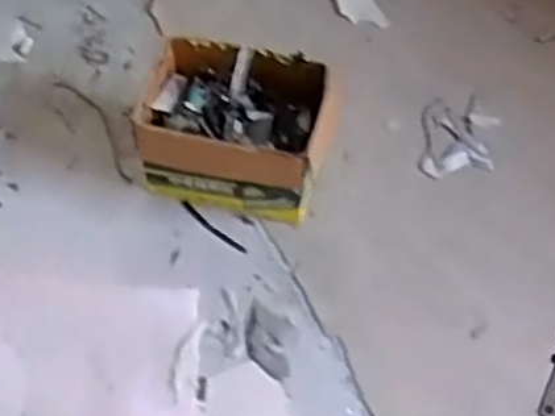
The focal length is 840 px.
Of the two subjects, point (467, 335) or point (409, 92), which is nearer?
point (467, 335)

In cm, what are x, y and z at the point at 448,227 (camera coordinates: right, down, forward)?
(34.5, 3.5, 173.0)

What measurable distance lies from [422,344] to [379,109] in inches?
21.67

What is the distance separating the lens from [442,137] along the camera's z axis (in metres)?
1.831

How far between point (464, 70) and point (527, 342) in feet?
2.114

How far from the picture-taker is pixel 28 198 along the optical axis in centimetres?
171.5

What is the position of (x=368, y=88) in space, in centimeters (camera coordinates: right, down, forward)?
(20.4, -27.3, 189.5)

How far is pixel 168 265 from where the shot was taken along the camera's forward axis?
1641 mm

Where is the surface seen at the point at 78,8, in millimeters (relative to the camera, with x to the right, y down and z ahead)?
(-494, -495, 2020)

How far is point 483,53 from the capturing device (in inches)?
76.29

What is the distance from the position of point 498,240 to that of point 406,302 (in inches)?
9.64

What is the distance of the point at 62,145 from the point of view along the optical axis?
181.5 centimetres

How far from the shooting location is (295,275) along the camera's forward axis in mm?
1630

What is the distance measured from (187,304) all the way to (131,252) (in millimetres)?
166

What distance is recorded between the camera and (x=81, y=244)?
165.7 centimetres

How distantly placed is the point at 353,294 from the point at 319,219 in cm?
17.7

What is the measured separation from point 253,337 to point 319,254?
226 mm

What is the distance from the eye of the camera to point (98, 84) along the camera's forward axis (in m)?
1.911

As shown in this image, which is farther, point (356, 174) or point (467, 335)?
point (356, 174)

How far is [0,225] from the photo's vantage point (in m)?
1.662
